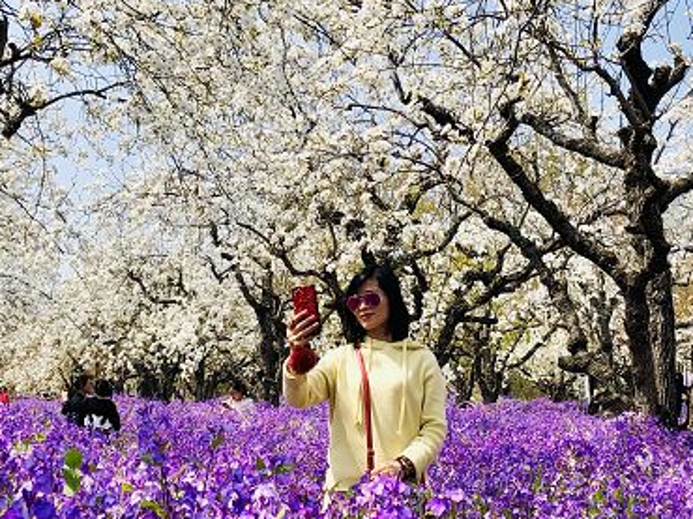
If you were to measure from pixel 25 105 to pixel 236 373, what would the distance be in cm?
3676

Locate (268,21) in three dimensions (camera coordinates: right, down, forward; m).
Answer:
(-0.69, -2.13, 8.92)

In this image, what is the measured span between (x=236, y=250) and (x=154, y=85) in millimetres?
17649

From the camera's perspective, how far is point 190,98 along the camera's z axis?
847cm

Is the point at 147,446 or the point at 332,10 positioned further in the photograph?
the point at 332,10

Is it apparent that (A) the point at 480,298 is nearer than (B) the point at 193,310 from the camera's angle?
Yes

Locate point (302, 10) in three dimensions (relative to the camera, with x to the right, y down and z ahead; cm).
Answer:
(-38, -216, 863)

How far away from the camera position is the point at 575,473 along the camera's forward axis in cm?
886

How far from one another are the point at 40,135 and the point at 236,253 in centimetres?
1590

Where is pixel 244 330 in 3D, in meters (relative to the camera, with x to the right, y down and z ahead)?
(-3.67, 2.54, 37.00)

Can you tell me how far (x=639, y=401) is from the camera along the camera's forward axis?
13.2 metres

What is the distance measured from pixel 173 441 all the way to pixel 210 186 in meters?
11.8

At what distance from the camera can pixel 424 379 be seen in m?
5.10

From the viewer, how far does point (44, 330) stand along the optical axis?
159 ft

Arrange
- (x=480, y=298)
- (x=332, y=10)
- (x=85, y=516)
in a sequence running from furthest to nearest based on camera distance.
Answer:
(x=480, y=298), (x=332, y=10), (x=85, y=516)

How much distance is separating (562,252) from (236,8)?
12631 millimetres

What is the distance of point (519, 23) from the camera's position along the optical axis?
18.5ft

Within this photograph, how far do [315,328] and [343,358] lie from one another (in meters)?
0.52

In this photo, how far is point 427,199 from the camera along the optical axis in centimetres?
2275

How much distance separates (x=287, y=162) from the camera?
16.0m

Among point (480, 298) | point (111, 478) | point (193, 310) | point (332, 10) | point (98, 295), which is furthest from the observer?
point (98, 295)

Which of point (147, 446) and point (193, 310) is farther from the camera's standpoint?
point (193, 310)

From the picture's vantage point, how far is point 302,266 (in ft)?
84.9
